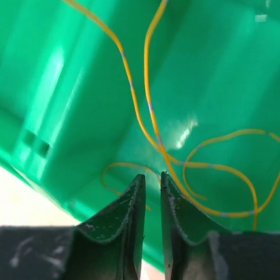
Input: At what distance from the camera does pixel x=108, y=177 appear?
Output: 0.187 metres
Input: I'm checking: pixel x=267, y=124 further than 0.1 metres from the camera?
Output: yep
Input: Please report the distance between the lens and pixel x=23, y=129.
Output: 0.122 metres
